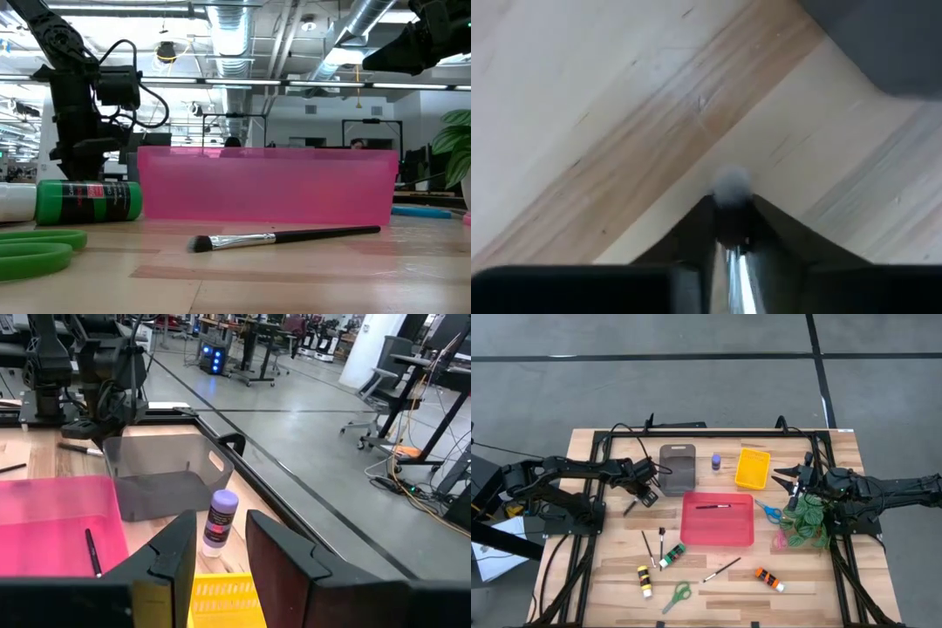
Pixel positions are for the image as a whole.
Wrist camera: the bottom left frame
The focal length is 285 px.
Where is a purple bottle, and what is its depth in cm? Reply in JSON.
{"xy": [220, 519], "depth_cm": 35.9}
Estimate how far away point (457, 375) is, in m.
2.316
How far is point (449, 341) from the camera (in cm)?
237.6
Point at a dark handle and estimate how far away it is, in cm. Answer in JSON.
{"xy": [80, 449], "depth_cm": 58.6}
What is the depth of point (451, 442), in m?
3.296
